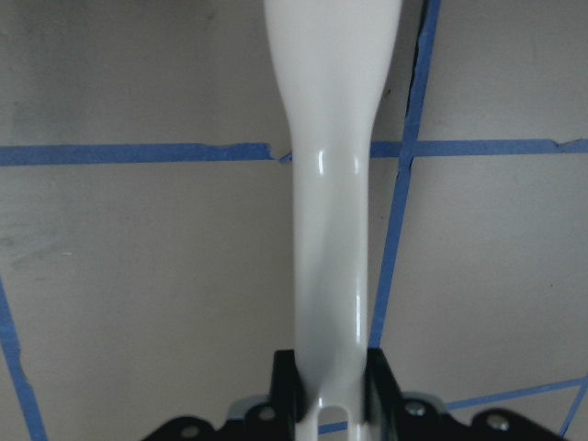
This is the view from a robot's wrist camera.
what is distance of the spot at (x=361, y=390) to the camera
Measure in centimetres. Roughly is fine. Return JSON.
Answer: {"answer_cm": 14}
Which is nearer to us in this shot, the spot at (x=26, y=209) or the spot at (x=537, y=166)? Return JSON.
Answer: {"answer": "spot at (x=26, y=209)"}
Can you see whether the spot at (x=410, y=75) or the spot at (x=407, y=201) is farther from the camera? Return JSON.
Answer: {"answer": "spot at (x=407, y=201)"}
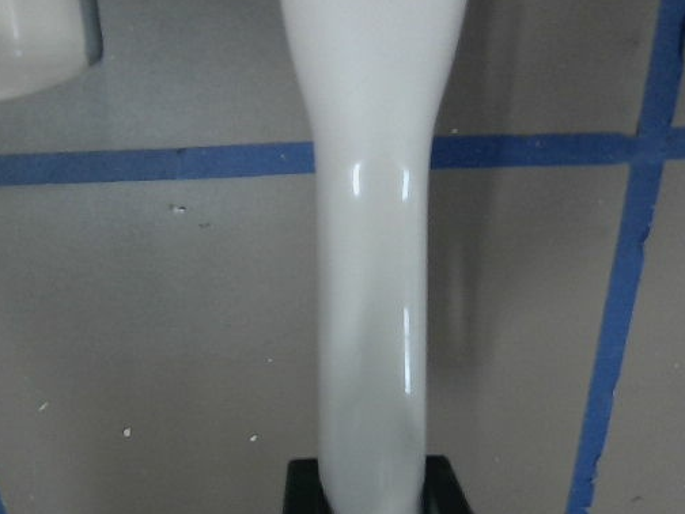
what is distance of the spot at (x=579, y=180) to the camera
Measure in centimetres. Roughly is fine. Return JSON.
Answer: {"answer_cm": 20}
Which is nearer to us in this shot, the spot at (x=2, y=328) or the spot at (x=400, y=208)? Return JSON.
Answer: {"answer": "spot at (x=400, y=208)"}
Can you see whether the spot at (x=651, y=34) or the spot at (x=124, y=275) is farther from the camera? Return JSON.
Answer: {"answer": "spot at (x=124, y=275)"}
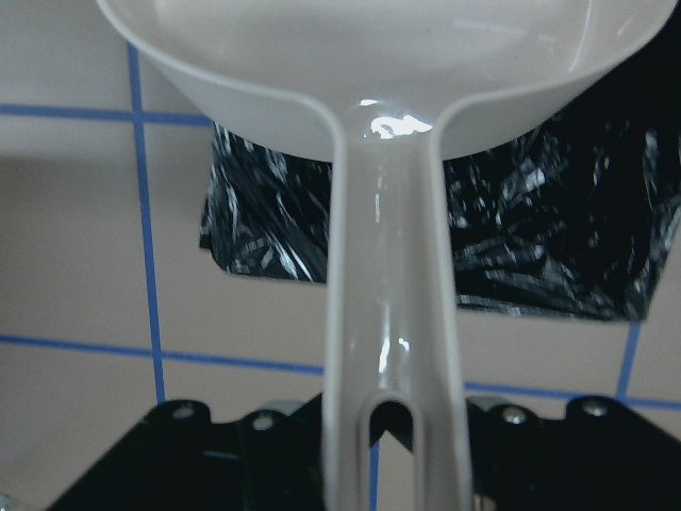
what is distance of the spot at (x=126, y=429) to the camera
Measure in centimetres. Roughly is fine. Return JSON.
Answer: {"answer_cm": 56}
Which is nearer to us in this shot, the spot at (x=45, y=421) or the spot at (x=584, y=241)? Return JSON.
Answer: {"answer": "spot at (x=584, y=241)"}
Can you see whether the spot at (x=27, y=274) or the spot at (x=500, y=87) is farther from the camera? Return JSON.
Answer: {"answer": "spot at (x=27, y=274)"}
